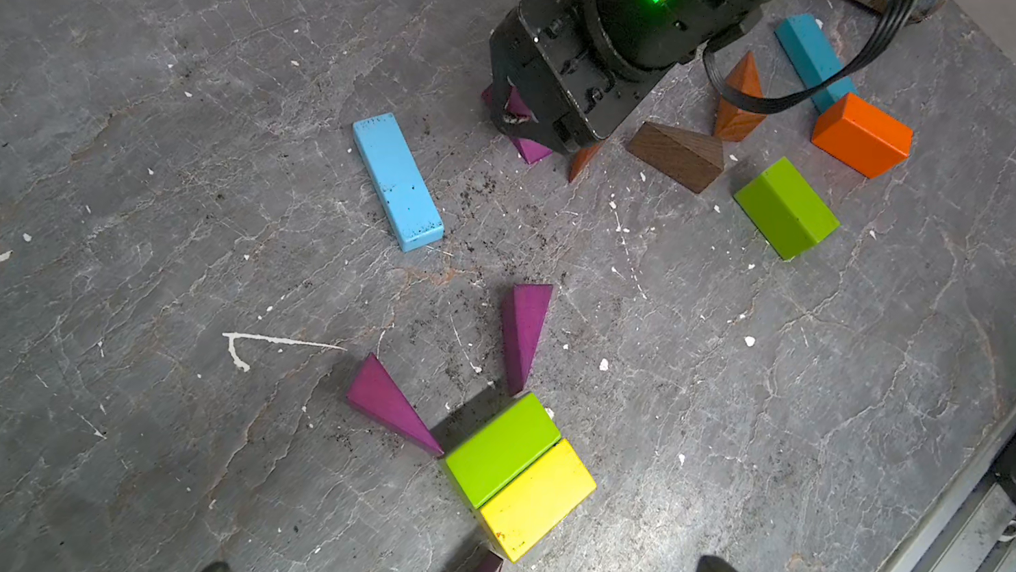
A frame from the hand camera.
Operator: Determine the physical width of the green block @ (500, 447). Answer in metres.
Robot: Measured across, the green block @ (500, 447) comes to 0.031m.
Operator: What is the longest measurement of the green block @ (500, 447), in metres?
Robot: The overall length of the green block @ (500, 447) works out to 0.060m.
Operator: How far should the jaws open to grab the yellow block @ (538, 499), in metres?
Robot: Width-wise, the yellow block @ (538, 499) comes in at 0.030m.
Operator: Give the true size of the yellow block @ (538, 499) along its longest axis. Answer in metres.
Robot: The physical length of the yellow block @ (538, 499) comes to roughly 0.060m.
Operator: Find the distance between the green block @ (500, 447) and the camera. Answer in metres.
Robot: The estimated depth of the green block @ (500, 447) from the camera is 0.239m.
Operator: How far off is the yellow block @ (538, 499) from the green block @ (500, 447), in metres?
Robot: The real-world distance between the green block @ (500, 447) and the yellow block @ (538, 499) is approximately 0.031m.
